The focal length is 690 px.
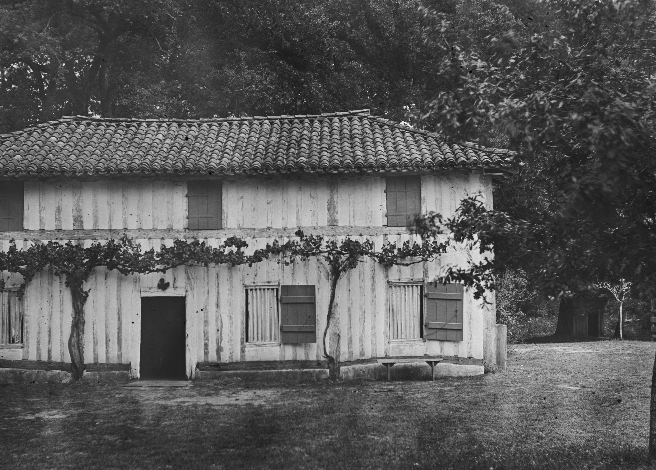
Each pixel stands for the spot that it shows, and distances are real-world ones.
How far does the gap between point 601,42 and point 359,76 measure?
5.53m

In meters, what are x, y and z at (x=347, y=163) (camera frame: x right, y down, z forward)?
(0.35, -1.30, 12.65)

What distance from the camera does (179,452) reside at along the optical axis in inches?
315

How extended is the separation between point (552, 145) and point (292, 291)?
280 inches

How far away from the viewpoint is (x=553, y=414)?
31.7 feet

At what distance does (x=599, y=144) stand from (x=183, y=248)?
8.22m

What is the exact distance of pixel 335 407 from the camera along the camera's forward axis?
10.5m

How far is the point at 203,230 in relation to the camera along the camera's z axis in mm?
13056

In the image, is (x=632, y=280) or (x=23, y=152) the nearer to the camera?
(x=632, y=280)

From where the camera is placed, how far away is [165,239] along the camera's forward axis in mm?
12921

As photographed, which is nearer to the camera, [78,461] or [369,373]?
[78,461]

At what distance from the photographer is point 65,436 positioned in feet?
28.1

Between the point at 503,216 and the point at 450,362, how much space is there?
6.57m

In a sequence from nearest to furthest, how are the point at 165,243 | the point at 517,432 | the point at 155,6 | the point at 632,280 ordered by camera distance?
the point at 632,280 < the point at 517,432 < the point at 155,6 < the point at 165,243

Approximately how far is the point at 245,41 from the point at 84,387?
21.2 ft

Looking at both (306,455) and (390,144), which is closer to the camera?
(306,455)

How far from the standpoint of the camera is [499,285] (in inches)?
318

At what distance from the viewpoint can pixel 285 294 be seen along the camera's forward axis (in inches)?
521

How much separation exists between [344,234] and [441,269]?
6.63 ft

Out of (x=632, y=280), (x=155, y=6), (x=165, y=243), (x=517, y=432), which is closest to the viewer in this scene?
(x=632, y=280)

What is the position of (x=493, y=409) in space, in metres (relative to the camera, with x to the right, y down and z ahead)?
(2.37, 2.50, 10.18)

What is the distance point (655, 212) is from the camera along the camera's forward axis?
684 centimetres

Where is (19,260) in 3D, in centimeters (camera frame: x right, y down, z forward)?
(-562, 47, 1234)
